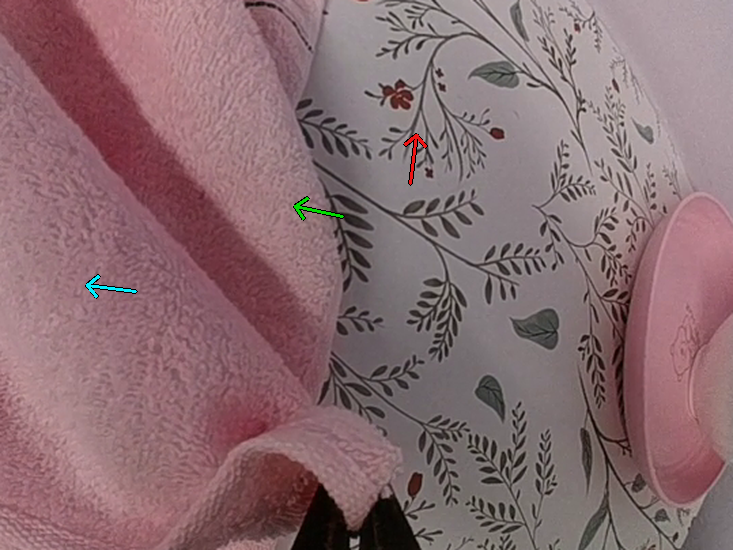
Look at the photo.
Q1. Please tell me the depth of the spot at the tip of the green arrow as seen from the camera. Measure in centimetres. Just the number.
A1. 13.9

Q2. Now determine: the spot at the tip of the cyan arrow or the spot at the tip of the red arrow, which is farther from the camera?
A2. spot at the tip of the red arrow

